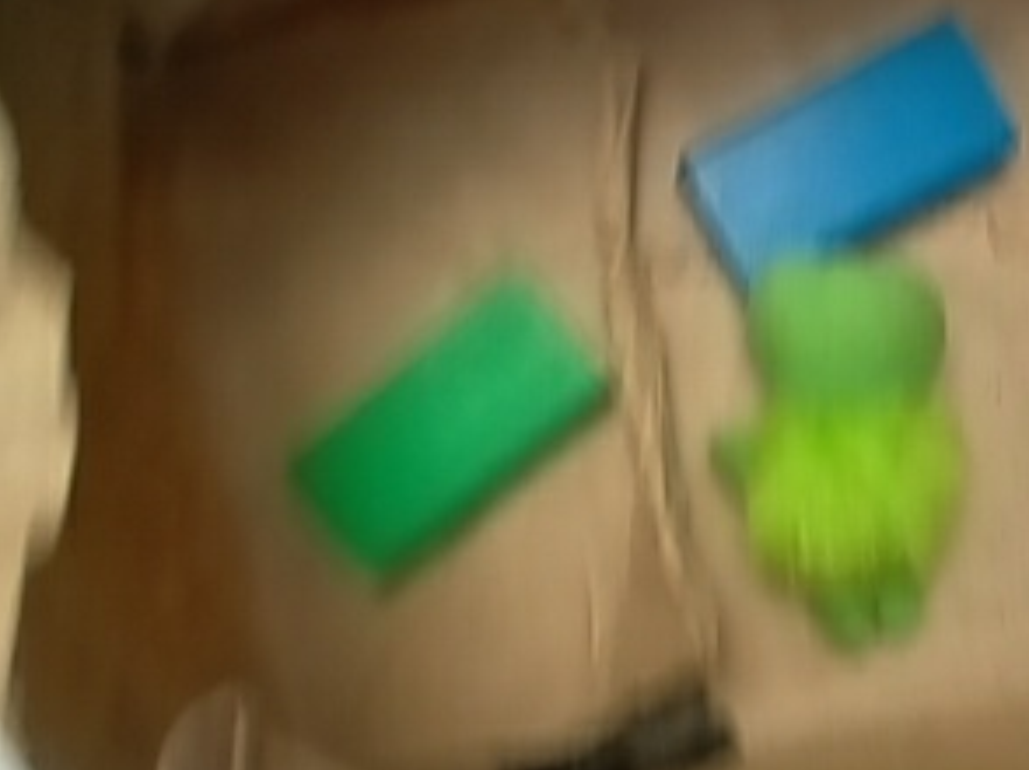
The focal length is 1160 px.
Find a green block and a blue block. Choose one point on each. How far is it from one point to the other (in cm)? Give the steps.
Green block: at (449, 425), depth ≈ 23.6 cm
Blue block: at (852, 145), depth ≈ 23.4 cm
Gap in the image plane ≈ 10.0 cm
Depth gap = 23.6 − 23.4 = 0.2 cm
Distance = √(gap in the image plane² + depth gap²) = √(10.0² + 0.2²) = 10.0 cm
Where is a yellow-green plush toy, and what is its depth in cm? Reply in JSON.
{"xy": [845, 446], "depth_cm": 22.2}
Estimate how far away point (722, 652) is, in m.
0.255
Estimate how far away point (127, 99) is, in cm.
21.9
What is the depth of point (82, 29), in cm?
19.7
